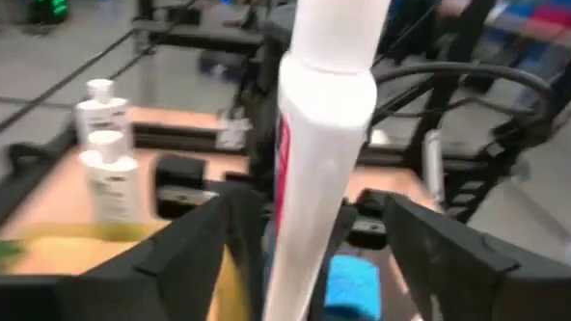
(1) What's the straight-line gap from fingertip to the bottle at (322, 138) (centimetres)? Round it.
Solution: Roughly 3 cm.
